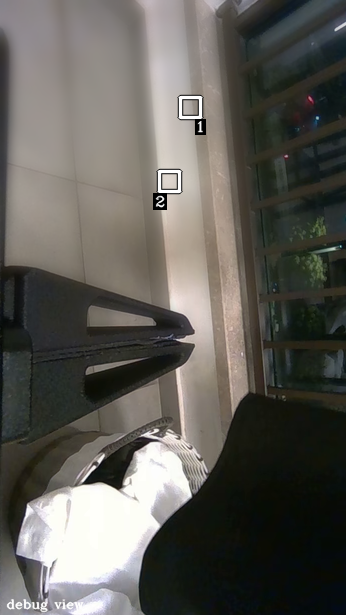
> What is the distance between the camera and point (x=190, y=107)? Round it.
90 cm.
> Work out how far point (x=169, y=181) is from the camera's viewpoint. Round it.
It's roughly 95 cm from the lens.
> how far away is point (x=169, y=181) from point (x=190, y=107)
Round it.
About 20 cm apart.
